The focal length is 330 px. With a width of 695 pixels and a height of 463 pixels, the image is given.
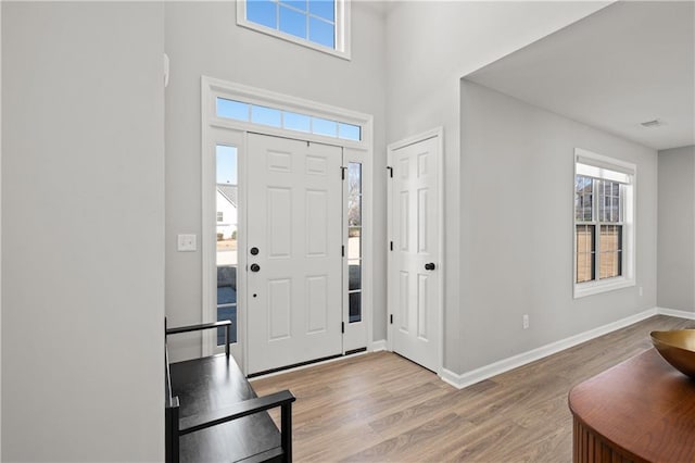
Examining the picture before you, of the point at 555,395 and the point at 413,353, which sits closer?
the point at 555,395

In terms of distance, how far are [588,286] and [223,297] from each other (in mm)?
4038

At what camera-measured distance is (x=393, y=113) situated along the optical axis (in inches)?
133

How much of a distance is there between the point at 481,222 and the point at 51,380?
2772 millimetres

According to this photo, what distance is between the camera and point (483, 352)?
2797 millimetres

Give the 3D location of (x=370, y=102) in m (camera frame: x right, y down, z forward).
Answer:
(0.24, -1.32, 3.37)

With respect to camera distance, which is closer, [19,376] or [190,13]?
[19,376]

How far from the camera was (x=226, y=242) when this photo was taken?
272cm

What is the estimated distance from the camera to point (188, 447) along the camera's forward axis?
51.9 inches

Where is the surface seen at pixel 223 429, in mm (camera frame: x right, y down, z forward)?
(-535, 853, 1414)

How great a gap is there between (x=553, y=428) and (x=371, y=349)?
165cm

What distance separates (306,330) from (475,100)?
8.16ft

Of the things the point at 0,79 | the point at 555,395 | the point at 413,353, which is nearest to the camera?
the point at 0,79

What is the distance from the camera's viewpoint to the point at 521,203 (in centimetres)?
309

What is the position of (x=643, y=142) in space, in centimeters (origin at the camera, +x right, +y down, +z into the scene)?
(415, -124, 461)

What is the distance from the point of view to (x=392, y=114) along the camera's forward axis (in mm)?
3385

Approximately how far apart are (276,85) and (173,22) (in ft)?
2.80

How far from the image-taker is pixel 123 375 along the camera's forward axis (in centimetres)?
72

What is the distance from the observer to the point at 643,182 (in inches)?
187

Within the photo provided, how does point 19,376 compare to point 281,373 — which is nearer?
point 19,376

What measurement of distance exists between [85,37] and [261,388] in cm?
255

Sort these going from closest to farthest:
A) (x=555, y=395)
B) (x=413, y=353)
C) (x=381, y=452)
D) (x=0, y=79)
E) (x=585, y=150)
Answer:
(x=0, y=79)
(x=381, y=452)
(x=555, y=395)
(x=413, y=353)
(x=585, y=150)

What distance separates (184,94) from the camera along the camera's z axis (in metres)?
2.52
